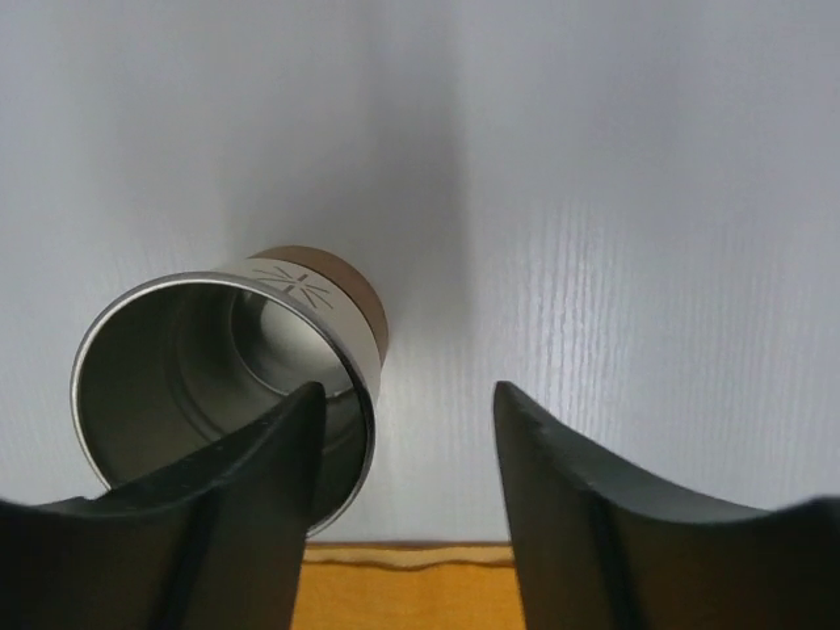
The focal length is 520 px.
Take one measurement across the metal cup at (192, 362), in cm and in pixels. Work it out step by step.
Real size ≈ 7.2 cm
Opposite edges: (85, 338), (371, 404)
Size in pixels = sqrt((371 - 85)^2 + (404 - 338)^2) = 294 px
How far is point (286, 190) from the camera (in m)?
0.194
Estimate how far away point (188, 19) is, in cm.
17.9
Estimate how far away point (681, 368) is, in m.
0.206
